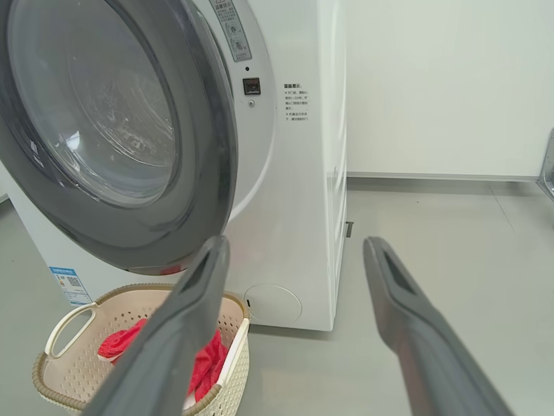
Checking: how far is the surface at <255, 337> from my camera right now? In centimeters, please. 67.0cm
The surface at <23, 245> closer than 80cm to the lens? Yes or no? No
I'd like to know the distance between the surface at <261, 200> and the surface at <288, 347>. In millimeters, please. 309mm
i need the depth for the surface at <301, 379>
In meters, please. 0.578m
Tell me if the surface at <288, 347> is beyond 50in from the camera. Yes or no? No
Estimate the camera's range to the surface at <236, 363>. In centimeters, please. 45.5cm
